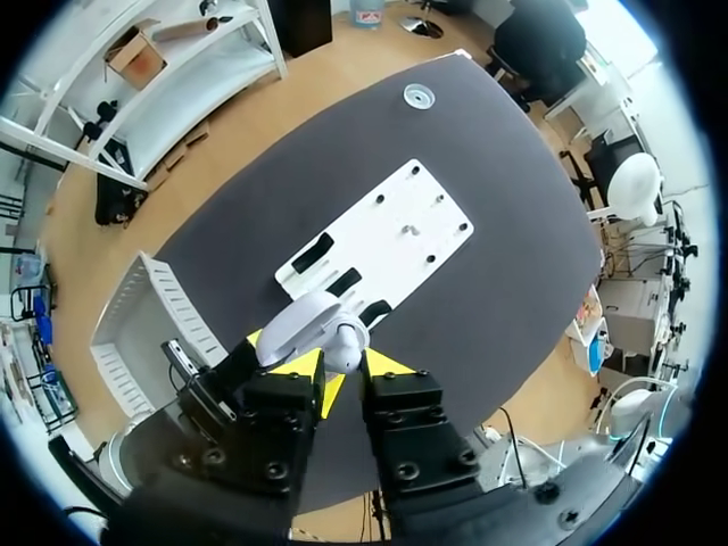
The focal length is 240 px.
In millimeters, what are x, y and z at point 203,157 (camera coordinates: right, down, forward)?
(-845, -621, 1097)

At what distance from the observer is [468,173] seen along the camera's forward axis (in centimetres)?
37.2

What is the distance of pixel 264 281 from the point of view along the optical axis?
36.0 centimetres

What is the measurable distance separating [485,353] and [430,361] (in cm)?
11.1

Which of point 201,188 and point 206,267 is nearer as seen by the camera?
point 206,267

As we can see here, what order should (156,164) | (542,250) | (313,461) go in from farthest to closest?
(156,164), (542,250), (313,461)

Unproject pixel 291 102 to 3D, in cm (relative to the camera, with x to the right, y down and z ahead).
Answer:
(-33.1, -92.6, 111.6)

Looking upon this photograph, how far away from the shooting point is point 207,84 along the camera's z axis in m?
0.949

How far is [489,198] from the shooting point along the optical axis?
1.222ft

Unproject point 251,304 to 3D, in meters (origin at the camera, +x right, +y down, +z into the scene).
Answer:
(-0.156, 0.062, 0.359)

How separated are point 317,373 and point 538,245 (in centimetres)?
49.1

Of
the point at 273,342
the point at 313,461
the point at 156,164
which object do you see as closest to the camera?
the point at 273,342

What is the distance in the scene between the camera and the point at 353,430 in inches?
14.02

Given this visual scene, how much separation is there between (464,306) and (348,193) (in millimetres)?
265

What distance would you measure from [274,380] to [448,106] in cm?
52.1

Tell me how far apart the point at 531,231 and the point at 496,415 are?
1.254m

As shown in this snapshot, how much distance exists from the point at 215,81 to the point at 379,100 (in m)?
1.307

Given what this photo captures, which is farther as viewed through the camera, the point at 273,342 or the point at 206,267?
the point at 206,267

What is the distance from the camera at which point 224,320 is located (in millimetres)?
357

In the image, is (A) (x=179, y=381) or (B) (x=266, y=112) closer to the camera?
(A) (x=179, y=381)

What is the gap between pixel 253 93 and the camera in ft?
3.647

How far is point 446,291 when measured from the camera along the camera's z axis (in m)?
0.366

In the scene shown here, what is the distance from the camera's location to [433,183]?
1.195ft
